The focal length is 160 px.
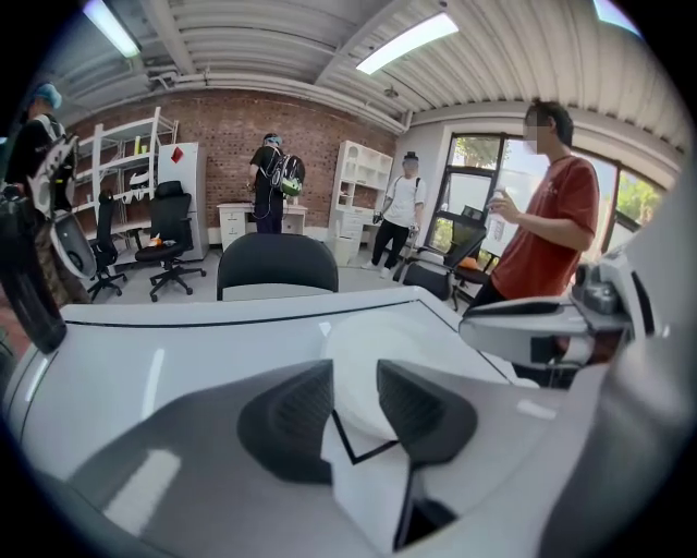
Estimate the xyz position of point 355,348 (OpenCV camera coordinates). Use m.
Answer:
(0.003, 0.077, 0.177)

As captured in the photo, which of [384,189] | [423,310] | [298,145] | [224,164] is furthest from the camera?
[384,189]

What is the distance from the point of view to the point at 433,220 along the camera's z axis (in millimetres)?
2773

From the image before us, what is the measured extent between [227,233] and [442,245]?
3504 mm

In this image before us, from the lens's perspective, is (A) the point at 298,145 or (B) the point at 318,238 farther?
(B) the point at 318,238

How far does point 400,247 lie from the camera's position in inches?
82.31

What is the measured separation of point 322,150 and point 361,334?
311.8cm

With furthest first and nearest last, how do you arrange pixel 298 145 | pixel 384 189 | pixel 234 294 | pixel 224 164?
pixel 384 189
pixel 298 145
pixel 224 164
pixel 234 294

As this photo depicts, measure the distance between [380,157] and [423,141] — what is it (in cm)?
86.7

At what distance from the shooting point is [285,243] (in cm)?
56.2

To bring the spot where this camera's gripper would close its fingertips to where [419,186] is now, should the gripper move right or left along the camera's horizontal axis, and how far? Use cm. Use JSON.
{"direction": "right", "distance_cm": 77.0}

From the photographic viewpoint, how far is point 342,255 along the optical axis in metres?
2.386

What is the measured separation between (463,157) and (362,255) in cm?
252.8

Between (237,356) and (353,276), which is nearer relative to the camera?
(237,356)

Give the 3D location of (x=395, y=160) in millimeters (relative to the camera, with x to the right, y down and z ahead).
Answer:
(892, -2462, 2913)

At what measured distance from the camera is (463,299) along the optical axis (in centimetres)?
212.2

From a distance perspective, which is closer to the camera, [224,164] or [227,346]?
[227,346]

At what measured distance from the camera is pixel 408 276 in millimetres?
1291

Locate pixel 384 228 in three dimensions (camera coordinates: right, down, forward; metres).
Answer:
(0.420, -0.667, 2.062)

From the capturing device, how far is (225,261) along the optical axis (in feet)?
1.587

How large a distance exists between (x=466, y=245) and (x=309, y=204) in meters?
2.482

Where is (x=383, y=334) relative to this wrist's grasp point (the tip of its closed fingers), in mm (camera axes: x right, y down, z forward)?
(32, 17, 95)

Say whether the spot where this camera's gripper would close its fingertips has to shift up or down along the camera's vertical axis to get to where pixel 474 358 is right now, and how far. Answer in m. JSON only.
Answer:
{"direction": "down", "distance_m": 0.060}

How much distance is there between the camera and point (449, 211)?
2.559 meters

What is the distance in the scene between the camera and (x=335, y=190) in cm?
260.4

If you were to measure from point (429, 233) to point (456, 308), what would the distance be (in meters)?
1.591

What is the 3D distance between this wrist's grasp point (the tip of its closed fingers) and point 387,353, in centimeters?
8.4
